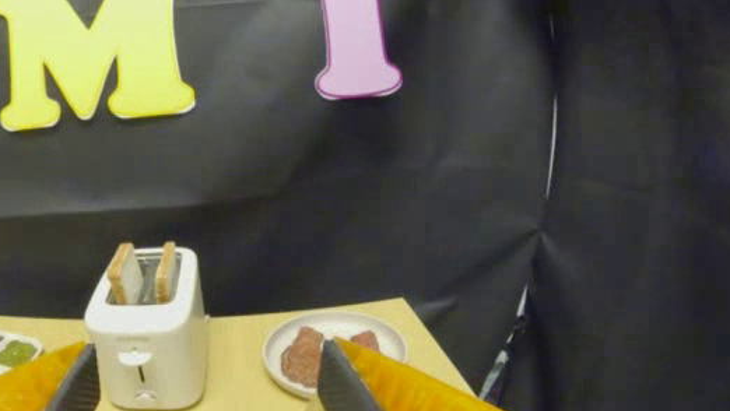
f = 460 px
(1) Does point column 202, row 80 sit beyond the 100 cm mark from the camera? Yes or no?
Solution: No
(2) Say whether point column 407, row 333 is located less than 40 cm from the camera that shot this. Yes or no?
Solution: No
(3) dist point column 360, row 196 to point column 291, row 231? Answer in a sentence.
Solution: distance from point column 360, row 196 to point column 291, row 231 is roughly 14.7 cm
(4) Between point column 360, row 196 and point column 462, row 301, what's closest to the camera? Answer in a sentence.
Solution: Between point column 462, row 301 and point column 360, row 196, the nearer to the camera turns out to be point column 360, row 196.
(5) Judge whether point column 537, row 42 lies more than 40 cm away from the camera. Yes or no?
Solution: Yes
